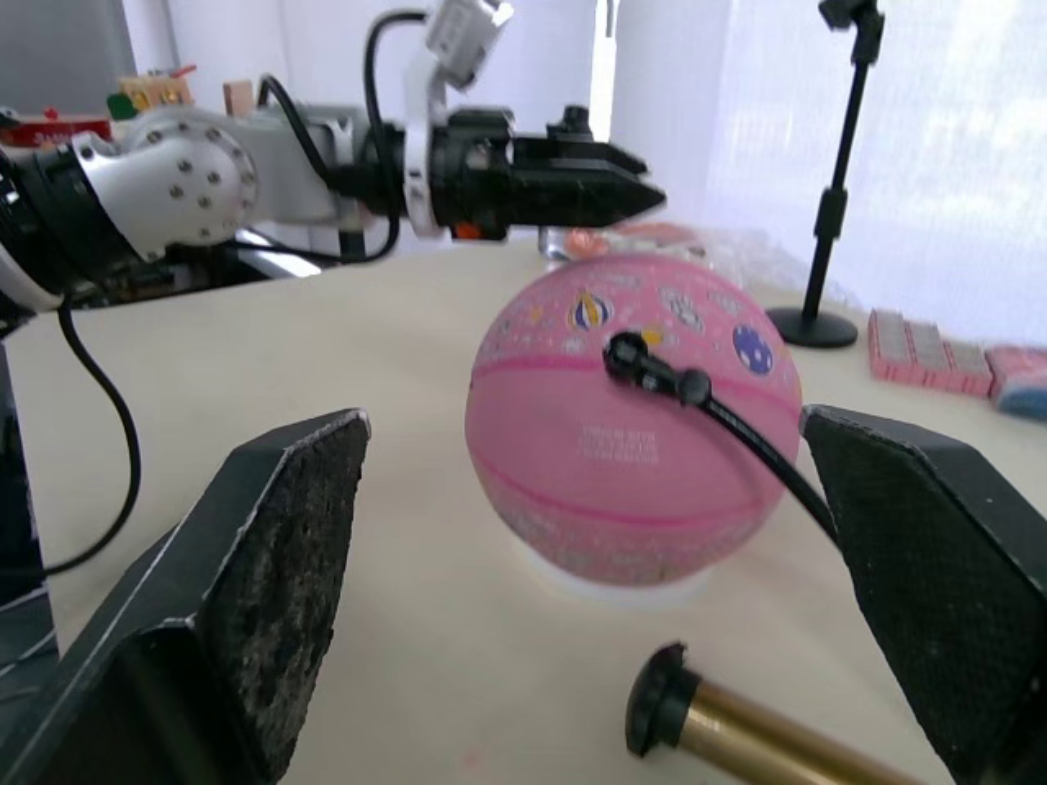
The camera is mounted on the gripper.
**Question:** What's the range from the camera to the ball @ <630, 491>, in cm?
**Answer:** Estimated at 27.8 cm.

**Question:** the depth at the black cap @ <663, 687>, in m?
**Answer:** Close to 0.260 m.

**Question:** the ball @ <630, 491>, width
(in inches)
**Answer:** About 6.5 in, judging by the image.

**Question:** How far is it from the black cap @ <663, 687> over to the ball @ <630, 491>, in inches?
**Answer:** ~3.2 in

